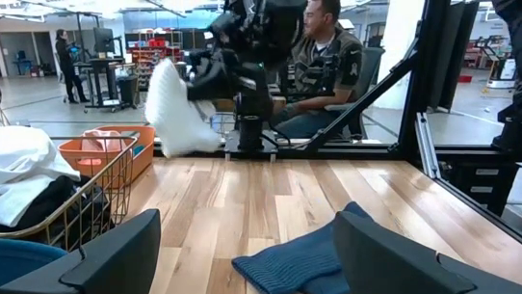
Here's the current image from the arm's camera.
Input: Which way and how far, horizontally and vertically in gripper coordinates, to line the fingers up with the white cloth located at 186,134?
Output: left 0.065 meters, then down 0.050 meters
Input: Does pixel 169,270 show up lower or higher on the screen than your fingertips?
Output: lower
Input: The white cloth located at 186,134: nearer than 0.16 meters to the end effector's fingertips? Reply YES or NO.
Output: NO
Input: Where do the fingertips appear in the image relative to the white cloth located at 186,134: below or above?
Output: below
